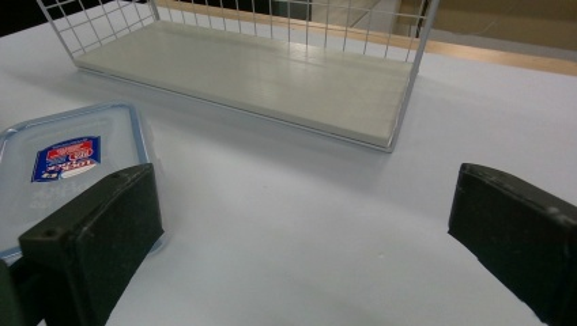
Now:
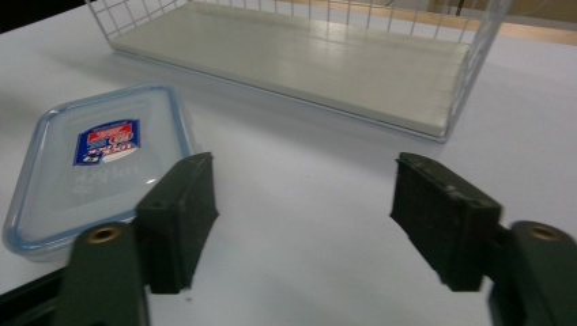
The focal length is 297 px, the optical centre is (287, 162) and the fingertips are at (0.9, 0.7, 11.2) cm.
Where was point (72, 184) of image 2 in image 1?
[30, 199]
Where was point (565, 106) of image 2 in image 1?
[493, 118]
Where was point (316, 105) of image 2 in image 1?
[275, 120]
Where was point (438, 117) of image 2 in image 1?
[383, 129]
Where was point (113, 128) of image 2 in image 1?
[73, 145]
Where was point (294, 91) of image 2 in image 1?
[254, 107]
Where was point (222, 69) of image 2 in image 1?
[186, 87]
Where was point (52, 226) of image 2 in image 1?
[7, 241]
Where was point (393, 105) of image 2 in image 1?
[345, 119]
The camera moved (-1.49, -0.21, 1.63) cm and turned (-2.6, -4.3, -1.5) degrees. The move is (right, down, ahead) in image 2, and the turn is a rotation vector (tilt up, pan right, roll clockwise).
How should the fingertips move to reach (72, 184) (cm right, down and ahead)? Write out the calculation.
Match in image 1: (30, 199)
Lens distortion: small
Corrected for the turn = (30, 199) rotated by (2.6, 4.3, 1.5) degrees = (67, 178)
Shift in y = 178 - 184 = -6 px, too small to triangulate
Depth ~ 14.9 cm
Right of the camera = (x - centre x) * depth / focal length = (72 - 287) * 14.9 / 297 = -10.8 cm
Down from the camera = (y - centre y) * depth / focal length = (184 - 162) * 14.9 / 297 = 1.1 cm
Offset = (right, down, depth) - fingertips = (-10.8, 1.1, 14.9) - (0.9, 0.7, 11.2) = (-11.7, 0.4, 3.7) cm
Is that point where the fingertips would close? no
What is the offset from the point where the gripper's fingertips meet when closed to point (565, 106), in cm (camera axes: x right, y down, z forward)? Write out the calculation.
Match in image 1: (493, 118)
Lens distortion: small
Corrected for the turn = (493, 118) rotated by (2.6, 4.3, 1.5) degrees = (531, 107)
Shift in x = 531 - 565 = -34 px
Pixels from centre = 531 - 287 = 244 px
Depth = (focal length * move right - pixels from centre * move ahead) / shift = (297 * (-1.49) - 244 * 1.63) / (-34) = (-442.53 - 397.72) / (-34) = -840.25 / (-34) = 24.7 cm
Right of the camera ~ 23.3 cm
Down from the camera ~ -4.7 cm
Offset = (right, down, depth) - fingertips = (23.3, -4.7, 24.7) - (0.9, 0.7, 11.2) = (22.4, -5.4, 13.5) cm
Is that point where the fingertips would close? no
